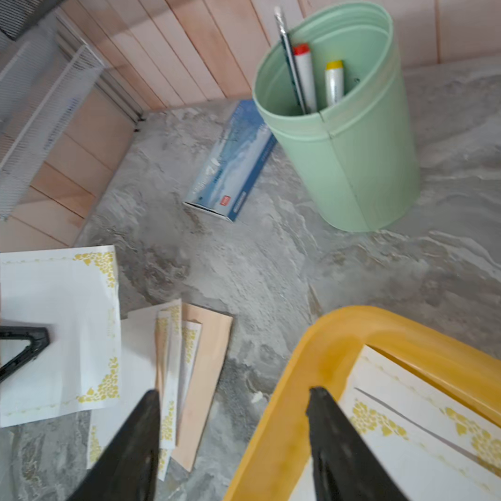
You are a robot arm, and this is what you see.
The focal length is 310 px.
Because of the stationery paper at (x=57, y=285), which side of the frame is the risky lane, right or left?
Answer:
Left
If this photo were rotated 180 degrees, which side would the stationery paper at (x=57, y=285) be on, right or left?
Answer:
Right
